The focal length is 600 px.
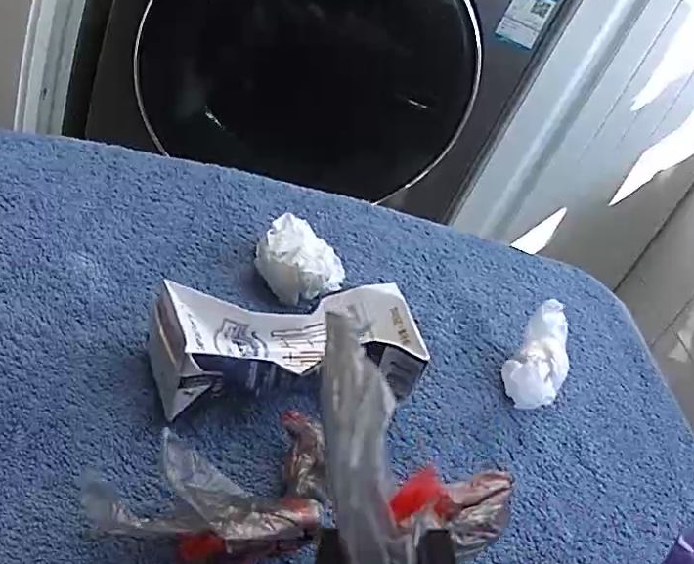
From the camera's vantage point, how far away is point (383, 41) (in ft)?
2.57

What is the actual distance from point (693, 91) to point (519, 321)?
76.6 centimetres

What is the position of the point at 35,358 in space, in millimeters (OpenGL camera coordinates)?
(-144, -30, -249)

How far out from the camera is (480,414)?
327mm

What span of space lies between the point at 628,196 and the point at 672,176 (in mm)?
99

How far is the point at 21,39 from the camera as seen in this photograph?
0.67m

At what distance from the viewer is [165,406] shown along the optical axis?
0.24m

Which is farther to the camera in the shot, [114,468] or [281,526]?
[114,468]

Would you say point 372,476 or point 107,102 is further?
point 107,102

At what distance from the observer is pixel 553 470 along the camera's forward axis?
31.2 cm

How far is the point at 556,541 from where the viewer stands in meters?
0.27

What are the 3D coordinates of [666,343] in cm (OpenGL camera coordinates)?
(58.6, -9.6, -99.3)

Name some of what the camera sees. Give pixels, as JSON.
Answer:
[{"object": "clear crinkled wrapper", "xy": [361, 474]}]

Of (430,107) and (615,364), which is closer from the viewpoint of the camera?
(615,364)

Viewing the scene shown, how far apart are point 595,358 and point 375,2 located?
0.56 metres

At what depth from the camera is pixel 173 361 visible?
23.6 cm

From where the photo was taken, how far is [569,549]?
0.27 meters

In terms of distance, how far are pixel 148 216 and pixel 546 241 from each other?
87.5cm
